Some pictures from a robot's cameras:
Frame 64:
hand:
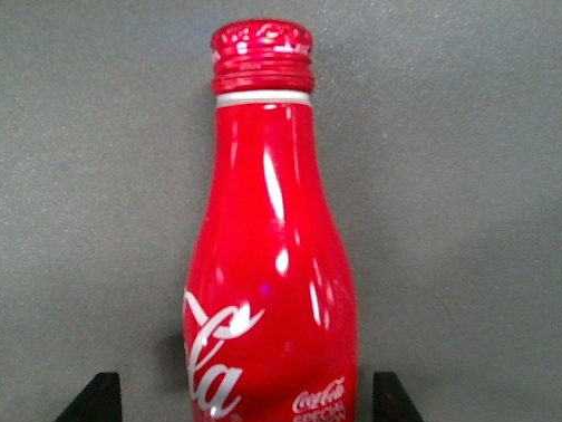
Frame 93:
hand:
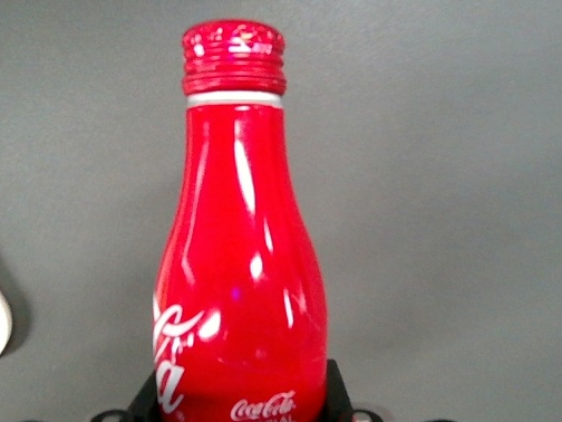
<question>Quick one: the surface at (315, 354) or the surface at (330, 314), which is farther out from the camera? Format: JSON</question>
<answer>{"estimate": "surface at (330, 314)"}</answer>
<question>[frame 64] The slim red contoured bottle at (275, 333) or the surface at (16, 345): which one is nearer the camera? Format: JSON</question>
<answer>{"estimate": "slim red contoured bottle at (275, 333)"}</answer>
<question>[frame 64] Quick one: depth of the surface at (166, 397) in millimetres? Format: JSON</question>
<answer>{"estimate_mm": 159}</answer>
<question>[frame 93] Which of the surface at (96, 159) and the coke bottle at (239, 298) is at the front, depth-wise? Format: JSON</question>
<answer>{"estimate": "coke bottle at (239, 298)"}</answer>
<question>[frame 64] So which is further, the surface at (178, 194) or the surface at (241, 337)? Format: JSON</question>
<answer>{"estimate": "surface at (178, 194)"}</answer>
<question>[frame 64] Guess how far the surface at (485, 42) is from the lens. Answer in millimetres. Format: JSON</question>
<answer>{"estimate_mm": 146}</answer>
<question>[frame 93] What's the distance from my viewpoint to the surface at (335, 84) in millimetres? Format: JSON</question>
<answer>{"estimate_mm": 281}</answer>
